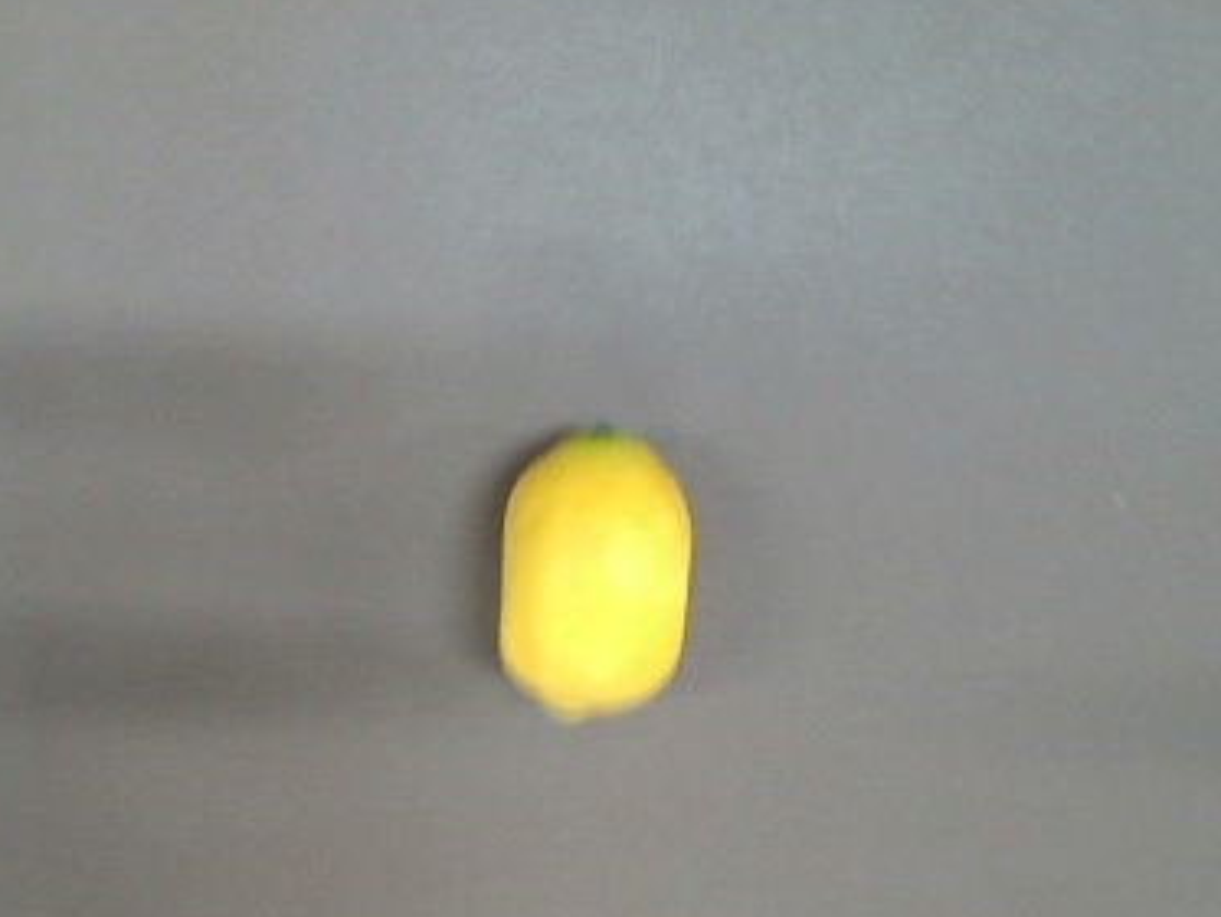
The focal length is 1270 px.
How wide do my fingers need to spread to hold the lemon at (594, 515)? approx. 5.5 cm
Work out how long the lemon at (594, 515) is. approx. 8.9 cm
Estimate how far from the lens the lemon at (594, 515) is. approx. 36.3 cm
